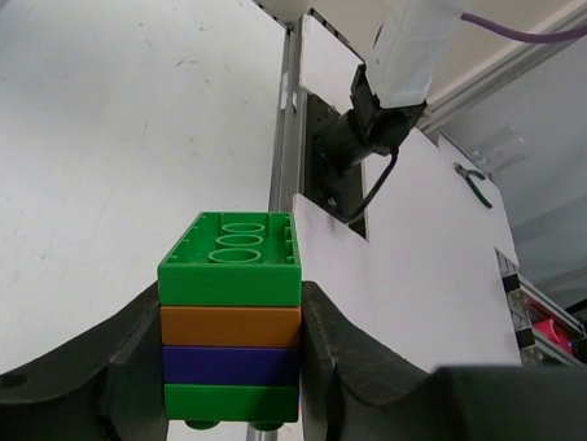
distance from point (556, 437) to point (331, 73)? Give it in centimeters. 81.5cm
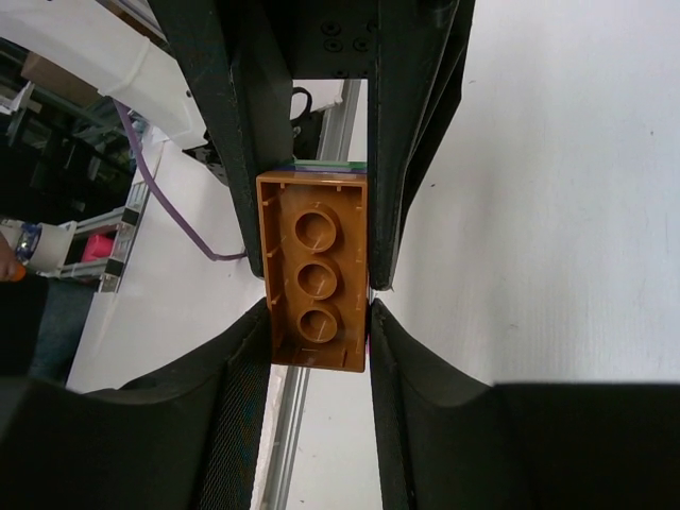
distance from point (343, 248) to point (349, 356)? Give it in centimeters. 3.8cm
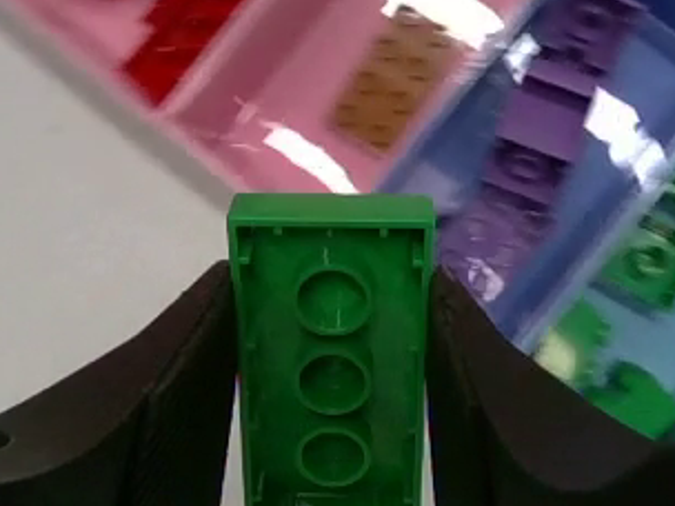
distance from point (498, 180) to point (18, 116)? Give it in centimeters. 21.7cm
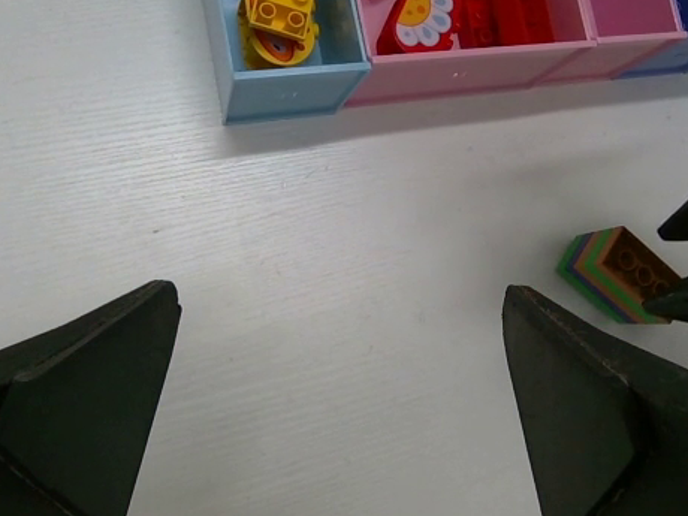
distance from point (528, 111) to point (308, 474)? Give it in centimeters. 29.0cm
